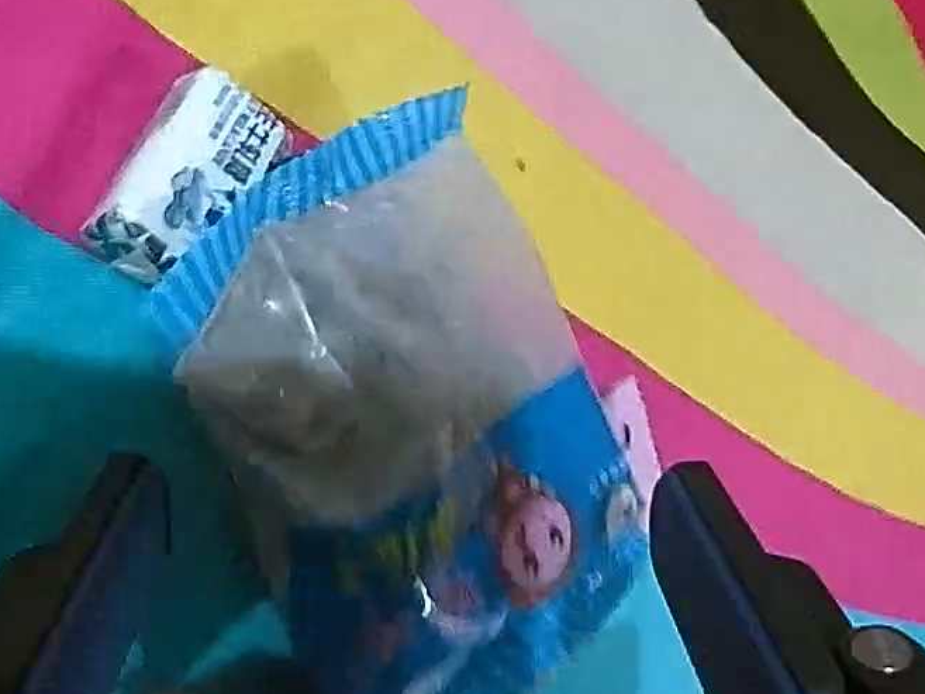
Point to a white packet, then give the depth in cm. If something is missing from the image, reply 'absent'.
197,173, 12.3 cm
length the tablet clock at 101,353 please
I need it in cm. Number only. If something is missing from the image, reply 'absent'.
absent
